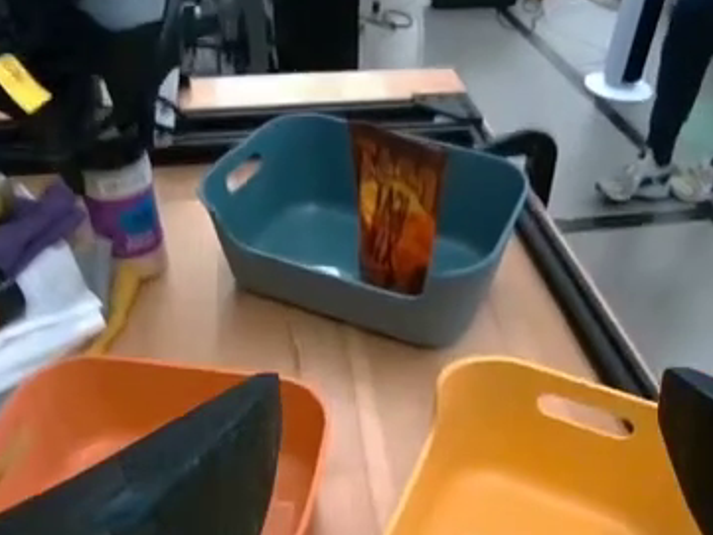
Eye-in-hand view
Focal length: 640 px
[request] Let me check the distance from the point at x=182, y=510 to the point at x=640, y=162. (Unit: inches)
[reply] 97.1 inches
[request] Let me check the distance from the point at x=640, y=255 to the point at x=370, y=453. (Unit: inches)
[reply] 71.4 inches
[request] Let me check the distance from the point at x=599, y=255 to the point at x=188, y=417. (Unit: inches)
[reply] 79.3 inches
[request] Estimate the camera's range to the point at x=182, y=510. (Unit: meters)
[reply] 0.072 meters
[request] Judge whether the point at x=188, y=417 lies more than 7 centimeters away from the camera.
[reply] yes
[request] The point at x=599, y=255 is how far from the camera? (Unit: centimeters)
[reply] 194.8 centimeters
